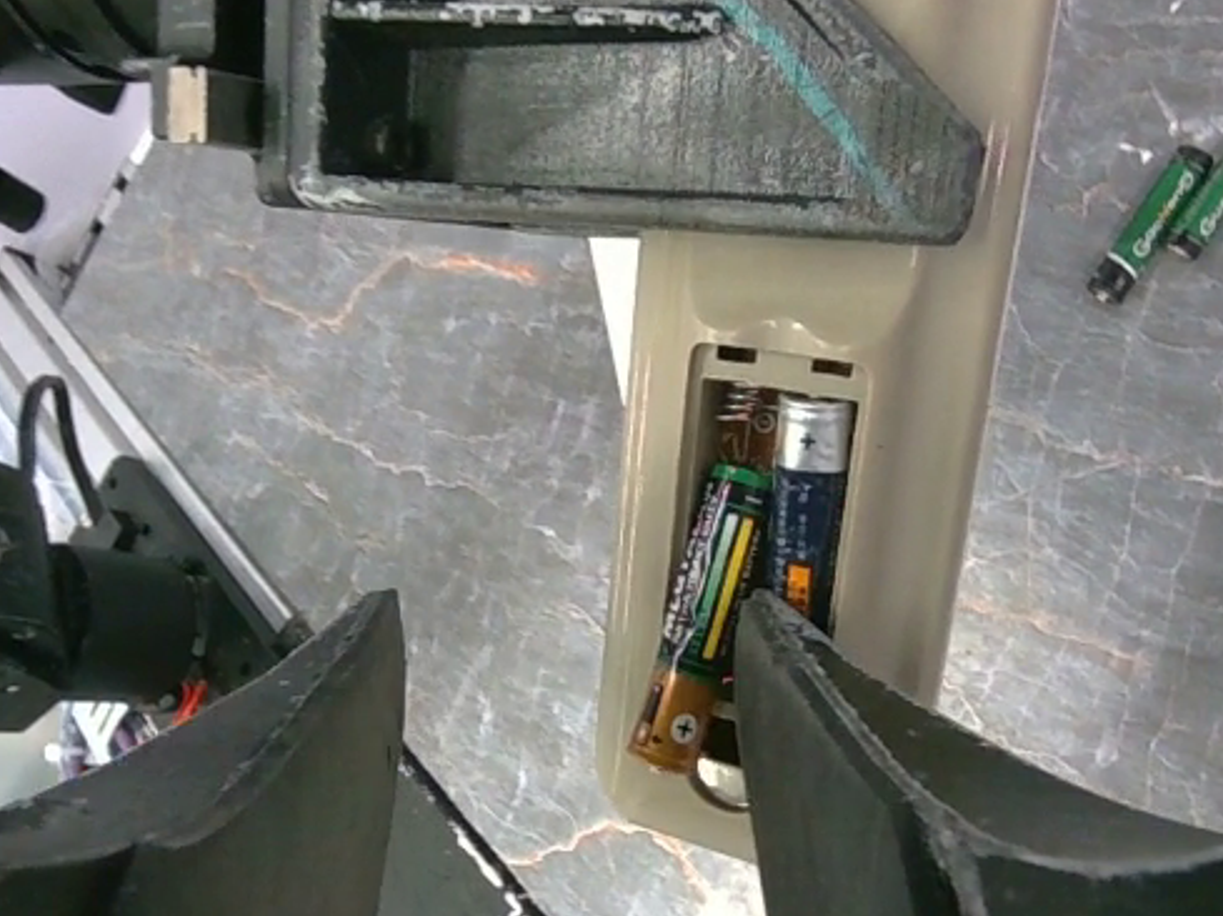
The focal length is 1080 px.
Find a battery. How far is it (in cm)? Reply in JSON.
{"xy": [1136, 246], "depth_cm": 27.7}
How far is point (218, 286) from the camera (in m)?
0.515
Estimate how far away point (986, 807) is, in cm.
7.6
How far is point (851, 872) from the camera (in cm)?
8.9
